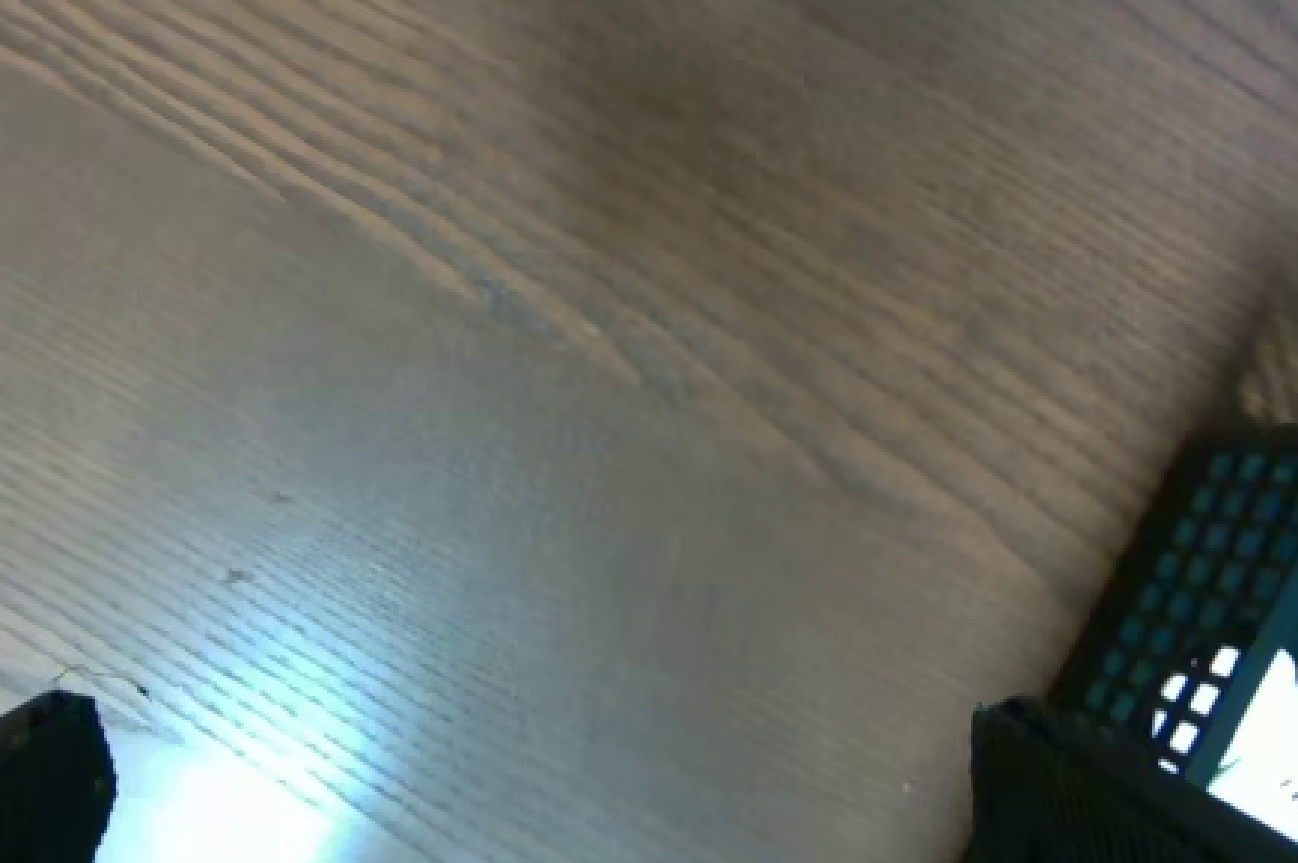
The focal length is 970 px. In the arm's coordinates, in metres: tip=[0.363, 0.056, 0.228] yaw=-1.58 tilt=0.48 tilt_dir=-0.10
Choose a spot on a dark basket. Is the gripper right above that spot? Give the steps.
Dark basket: pixel (1296, 554)
Going straight down, the gripper lands at: (490, 520)
Offset right in the image ≈ 0.220 m
Offset up in the image ≈ -0.001 m
Image right, in the arm's axes = (cos(yaw), sin(yaw)) = (cos(-1.58), sin(-1.58)) = (-0.009, -1.000)
Image up, in the arm's axes = (-sin(yaw), cos(yaw)) = (1.000, -0.009)
Move = offset right × image right + offset up × image up = 0.220 × (-0.009, -1.000) + (-0.001) × (1.000, -0.009) = (-0.003, -0.220) m
Goal = tip + move = (0.363, 0.056) + (-0.003, -0.220) = (0.360, -0.164) m
Length of the move = √((-0.003)² + (-0.220)²) = 0.220 m
Lined up (within 0.02 m)? 0.220 ≥ 0.02, so no
